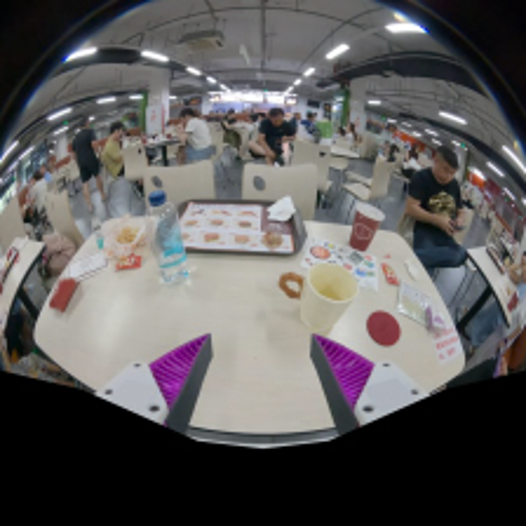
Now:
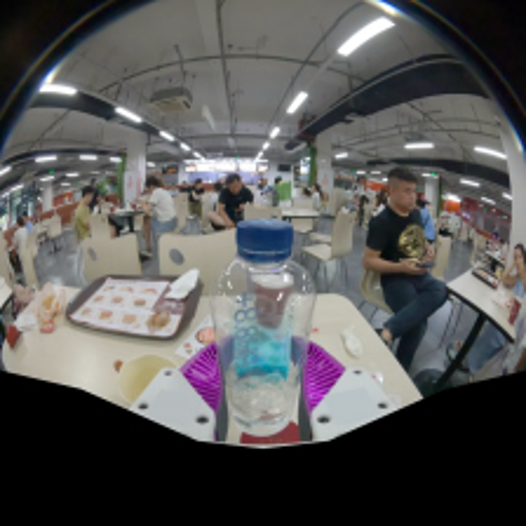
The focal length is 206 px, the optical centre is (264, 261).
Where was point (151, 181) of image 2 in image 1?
[186, 112]
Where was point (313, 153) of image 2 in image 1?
[347, 95]
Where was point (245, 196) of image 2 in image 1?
[285, 129]
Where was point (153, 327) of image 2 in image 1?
[271, 245]
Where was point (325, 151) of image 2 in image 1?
[359, 95]
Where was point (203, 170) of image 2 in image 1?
[228, 100]
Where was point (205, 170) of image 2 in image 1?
[230, 100]
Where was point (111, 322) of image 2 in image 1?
[223, 243]
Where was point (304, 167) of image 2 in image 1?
[335, 106]
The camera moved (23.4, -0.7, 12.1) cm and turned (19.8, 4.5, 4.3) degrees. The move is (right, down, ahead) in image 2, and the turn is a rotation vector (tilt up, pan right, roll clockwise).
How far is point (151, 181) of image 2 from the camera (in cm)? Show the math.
Same point in image 1: (186, 112)
Lens distortion: too large to triangulate
Depth ~ 240.7 cm
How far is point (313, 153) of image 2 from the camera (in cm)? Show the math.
Same point in image 1: (347, 95)
Lens distortion: too large to triangulate
Depth ~ 638.8 cm
